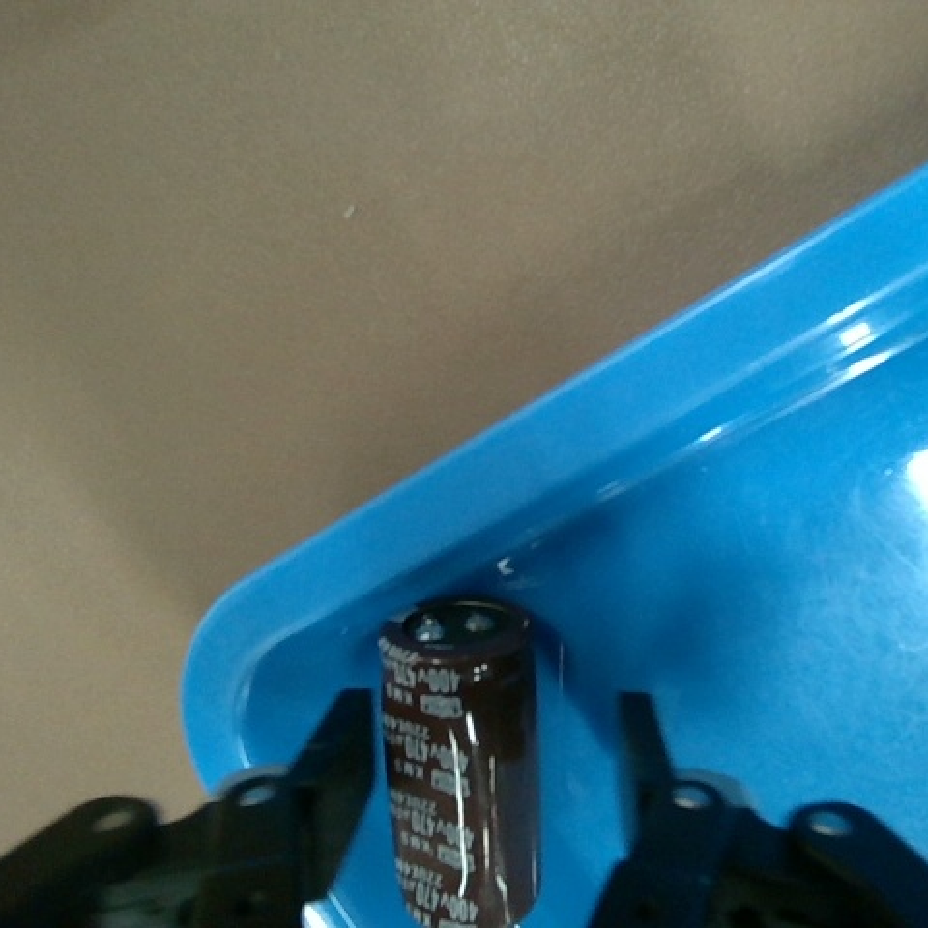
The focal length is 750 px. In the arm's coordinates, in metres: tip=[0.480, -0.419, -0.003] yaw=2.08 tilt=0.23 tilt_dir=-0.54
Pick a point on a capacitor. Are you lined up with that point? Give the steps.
Capacitor: pixel (461, 756)
Going straight down, the gripper lands at: (492, 755)
Offset right in the picture ≈ 0.002 m
Offset up in the picture ≈ 0.017 m
Picture right, in the arm's axes = (cos(yaw), sin(yaw)) = (cos(2.08), sin(2.08)) = (-0.487, 0.873)
Picture up, in the arm's axes = (-sin(yaw), cos(yaw)) = (-0.873, -0.487)
Move = offset right × picture right + offset up × picture up = 0.002 × (-0.487, 0.873) + 0.017 × (-0.873, -0.487) = (-0.016, -0.007) m
Target = tip + move = (0.480, -0.419) + (-0.016, -0.007) = (0.464, -0.426) m
Length of the move = √((-0.016)² + (-0.007)²) = 0.017 m
Lined up (within 0.02 m)? 0.017 < 0.02, so yes
